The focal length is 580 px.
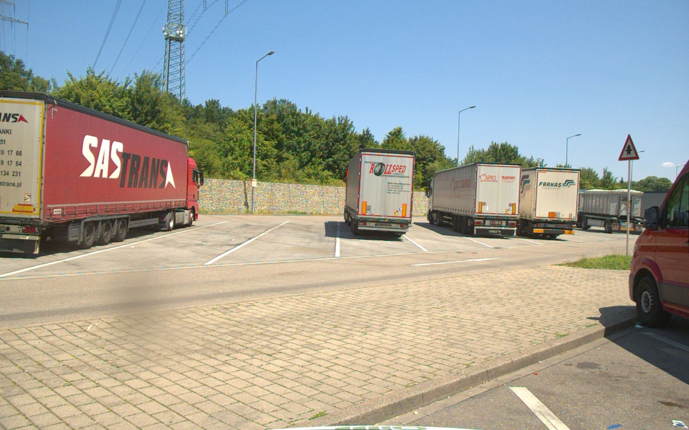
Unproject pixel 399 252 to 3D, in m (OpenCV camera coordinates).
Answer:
(1.81, 1.44, 21.20)

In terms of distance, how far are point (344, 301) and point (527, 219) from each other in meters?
29.1

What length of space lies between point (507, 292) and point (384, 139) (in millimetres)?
62268

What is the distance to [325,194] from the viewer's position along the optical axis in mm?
54999

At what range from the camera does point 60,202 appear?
51.0 ft

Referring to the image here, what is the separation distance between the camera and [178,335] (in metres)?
6.21

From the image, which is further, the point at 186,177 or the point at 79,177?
the point at 186,177

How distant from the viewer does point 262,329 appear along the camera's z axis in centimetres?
661

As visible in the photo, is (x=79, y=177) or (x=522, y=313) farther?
(x=79, y=177)

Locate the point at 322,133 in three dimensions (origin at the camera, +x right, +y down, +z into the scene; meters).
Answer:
(-2.84, -7.64, 59.86)

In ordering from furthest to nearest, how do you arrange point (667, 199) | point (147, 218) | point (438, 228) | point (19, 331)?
point (438, 228)
point (147, 218)
point (667, 199)
point (19, 331)

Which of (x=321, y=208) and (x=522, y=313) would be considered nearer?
(x=522, y=313)

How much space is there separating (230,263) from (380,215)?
1178 cm

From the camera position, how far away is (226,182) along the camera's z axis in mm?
47149

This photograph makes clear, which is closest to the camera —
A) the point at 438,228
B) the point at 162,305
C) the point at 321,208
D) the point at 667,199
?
the point at 667,199

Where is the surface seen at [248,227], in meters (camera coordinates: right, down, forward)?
(-5.49, 0.82, 31.41)

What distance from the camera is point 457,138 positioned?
227 ft

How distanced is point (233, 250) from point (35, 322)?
39.1ft

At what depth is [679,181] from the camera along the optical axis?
24.9 ft

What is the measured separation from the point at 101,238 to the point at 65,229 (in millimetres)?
2240

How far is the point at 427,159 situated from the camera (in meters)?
70.6

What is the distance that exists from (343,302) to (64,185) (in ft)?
34.8

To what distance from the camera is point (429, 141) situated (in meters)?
73.6
